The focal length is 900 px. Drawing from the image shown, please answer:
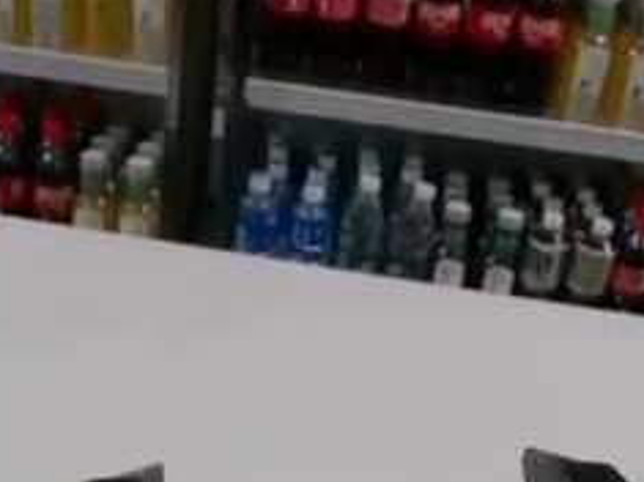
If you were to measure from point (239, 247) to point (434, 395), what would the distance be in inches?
35.67

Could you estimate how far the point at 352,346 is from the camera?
1.710 feet

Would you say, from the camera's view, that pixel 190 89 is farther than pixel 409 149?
No

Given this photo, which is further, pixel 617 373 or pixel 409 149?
pixel 409 149

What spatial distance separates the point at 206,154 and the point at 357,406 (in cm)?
83.9

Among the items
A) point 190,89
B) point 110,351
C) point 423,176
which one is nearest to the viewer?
point 110,351

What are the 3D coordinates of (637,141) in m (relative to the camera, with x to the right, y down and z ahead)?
(0.443, -0.140, 1.262)

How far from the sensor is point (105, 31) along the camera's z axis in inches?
51.35

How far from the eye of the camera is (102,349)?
1.591 feet

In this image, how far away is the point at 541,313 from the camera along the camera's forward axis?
587mm

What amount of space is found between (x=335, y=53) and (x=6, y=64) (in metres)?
0.47

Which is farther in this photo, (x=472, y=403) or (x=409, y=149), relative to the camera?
(x=409, y=149)

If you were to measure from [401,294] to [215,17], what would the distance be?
705 mm

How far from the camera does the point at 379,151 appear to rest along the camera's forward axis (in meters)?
1.52

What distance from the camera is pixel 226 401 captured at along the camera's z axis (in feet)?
1.50

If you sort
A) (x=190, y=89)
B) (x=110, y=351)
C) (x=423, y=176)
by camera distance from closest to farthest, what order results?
(x=110, y=351), (x=190, y=89), (x=423, y=176)

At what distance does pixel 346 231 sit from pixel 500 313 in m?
0.78

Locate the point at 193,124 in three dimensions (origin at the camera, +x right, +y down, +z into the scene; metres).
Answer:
(-0.175, -0.157, 1.227)

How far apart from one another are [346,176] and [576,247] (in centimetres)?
38.0

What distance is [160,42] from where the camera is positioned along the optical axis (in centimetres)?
128.8

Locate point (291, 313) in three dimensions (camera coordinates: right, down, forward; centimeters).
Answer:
(-1.8, 4.4, 54.4)

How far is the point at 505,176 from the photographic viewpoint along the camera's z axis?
1.53 m

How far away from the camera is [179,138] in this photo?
1231mm
